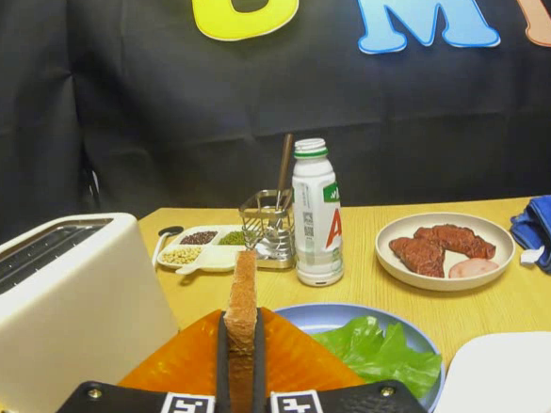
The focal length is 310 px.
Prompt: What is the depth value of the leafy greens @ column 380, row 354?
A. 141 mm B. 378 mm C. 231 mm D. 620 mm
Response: C

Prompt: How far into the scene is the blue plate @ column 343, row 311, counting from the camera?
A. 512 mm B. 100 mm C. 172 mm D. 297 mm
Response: D

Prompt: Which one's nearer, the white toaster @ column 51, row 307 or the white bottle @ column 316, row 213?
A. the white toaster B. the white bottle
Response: A

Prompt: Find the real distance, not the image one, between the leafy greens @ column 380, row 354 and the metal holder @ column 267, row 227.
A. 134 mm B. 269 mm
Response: B

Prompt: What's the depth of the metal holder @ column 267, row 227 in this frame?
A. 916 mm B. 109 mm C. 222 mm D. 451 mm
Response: D

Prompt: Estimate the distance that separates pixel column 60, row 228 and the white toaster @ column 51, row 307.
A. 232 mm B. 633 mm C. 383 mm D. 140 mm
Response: D

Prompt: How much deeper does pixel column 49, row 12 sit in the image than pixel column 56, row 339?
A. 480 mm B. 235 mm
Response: A

